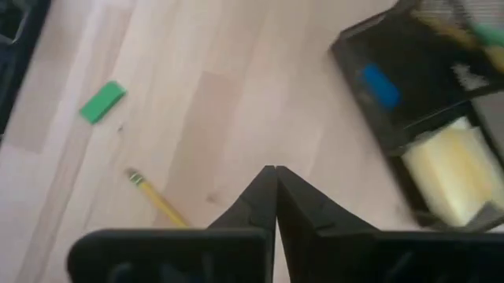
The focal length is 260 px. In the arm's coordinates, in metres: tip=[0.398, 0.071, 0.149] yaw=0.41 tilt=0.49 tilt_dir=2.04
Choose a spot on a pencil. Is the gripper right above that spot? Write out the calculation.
Pencil: at (158, 200)
Where the gripper would land: (266, 177)
Offset right in the picture ≈ -0.112 m
Offset up in the picture ≈ -0.023 m
Picture right, in the arm's axes = (cos(yaw), sin(yaw)) = (cos(0.41), sin(0.41)) = (0.917, 0.399)
Picture up, in the arm's axes = (-sin(yaw), cos(yaw)) = (-0.399, 0.917)
Move = offset right × picture right + offset up × picture up = -0.112 × (0.917, 0.399) + (-0.023) × (-0.399, 0.917) = (-0.094, -0.066) m
Target = tip + move = (0.398, 0.071) + (-0.094, -0.066) = (0.304, 0.005) m
Distance to move = √((-0.094)² + (-0.066)²) = 0.115 m
Lined up (within 0.02 m)? 0.115 ≥ 0.02, so no
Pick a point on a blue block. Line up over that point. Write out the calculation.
Blue block: at (379, 85)
Where the gripper would land: (266, 177)
Offset right in the picture ≈ 0.106 m
Offset up in the picture ≈ 0.087 m
Picture right, in the arm's axes = (cos(yaw), sin(yaw)) = (cos(0.41), sin(0.41)) = (0.917, 0.399)
Picture up, in the arm's axes = (-sin(yaw), cos(yaw)) = (-0.399, 0.917)
Move = offset right × picture right + offset up × picture up = 0.106 × (0.917, 0.399) + 0.087 × (-0.399, 0.917) = (0.062, 0.122) m
Target = tip + move = (0.398, 0.071) + (0.062, 0.122) = (0.460, 0.193) m
Distance to move = √(0.062² + 0.122²) = 0.137 m
Lined up already (within 0.02 m)? 0.137 ≥ 0.02, so no
